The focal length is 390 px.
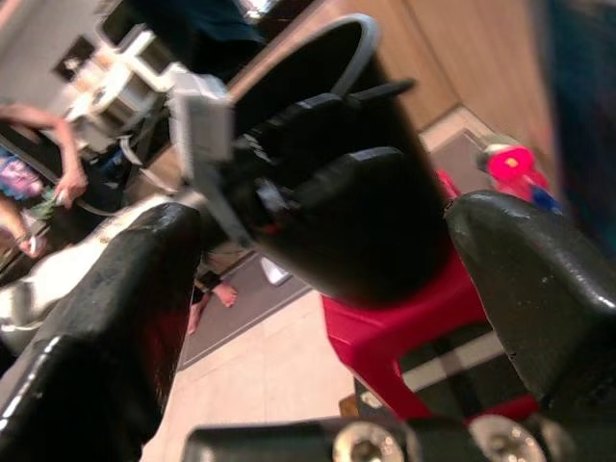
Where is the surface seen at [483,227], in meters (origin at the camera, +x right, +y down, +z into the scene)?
(0.038, 0.000, 0.085)

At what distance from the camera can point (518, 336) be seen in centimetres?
7.8

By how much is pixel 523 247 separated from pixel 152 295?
0.07 metres

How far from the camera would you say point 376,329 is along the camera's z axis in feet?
1.57

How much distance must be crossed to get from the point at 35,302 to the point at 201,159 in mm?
145

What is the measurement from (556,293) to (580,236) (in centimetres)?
1.1

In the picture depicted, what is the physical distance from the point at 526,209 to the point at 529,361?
29 millimetres

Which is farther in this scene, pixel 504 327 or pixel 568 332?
pixel 504 327

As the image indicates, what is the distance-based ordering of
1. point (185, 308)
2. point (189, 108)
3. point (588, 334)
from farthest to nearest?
point (189, 108) → point (185, 308) → point (588, 334)

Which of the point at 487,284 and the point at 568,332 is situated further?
the point at 487,284

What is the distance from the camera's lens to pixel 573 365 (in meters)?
0.06

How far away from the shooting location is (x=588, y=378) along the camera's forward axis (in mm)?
61

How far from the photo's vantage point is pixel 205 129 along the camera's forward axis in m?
0.20

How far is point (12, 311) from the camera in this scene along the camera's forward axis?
0.790ft

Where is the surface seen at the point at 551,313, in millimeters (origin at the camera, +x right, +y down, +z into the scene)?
(41, 14, 65)

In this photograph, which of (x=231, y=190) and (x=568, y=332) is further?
(x=231, y=190)

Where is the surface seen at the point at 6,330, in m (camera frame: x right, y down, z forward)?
(-0.186, 0.064, 0.239)

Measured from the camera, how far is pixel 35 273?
26.2 centimetres

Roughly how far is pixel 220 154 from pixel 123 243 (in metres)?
0.14

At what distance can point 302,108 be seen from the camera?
0.820ft

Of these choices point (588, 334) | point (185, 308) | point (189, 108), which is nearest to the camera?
point (588, 334)

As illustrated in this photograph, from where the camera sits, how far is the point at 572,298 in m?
0.06
